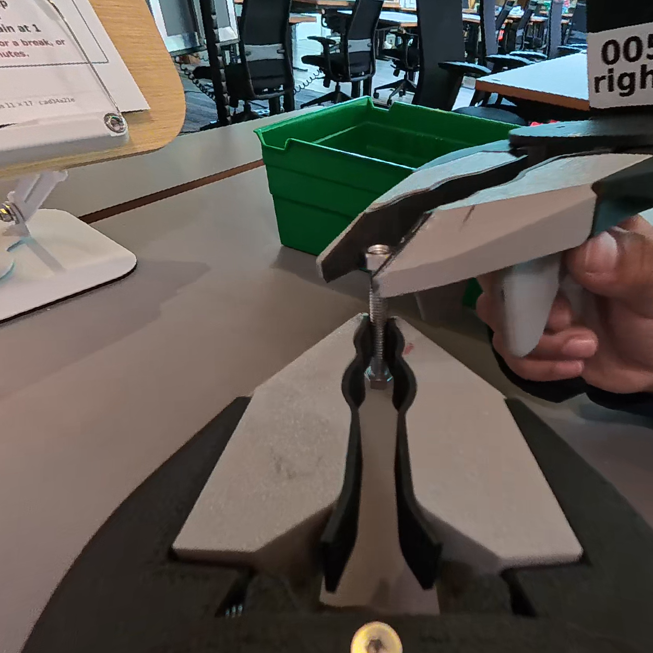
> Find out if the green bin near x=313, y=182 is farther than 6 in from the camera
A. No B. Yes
B
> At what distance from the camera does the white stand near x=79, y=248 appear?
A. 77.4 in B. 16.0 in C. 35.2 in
B
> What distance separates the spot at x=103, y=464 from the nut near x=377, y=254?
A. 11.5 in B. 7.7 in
B
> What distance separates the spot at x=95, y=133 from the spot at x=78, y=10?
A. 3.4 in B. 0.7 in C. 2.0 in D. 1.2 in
A
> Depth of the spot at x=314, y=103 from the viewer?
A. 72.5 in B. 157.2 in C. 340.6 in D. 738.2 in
B
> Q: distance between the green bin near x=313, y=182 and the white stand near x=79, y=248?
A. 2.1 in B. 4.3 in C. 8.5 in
C
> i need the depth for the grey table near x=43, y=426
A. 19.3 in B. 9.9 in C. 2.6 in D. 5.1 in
B
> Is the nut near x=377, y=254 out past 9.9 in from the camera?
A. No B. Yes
A
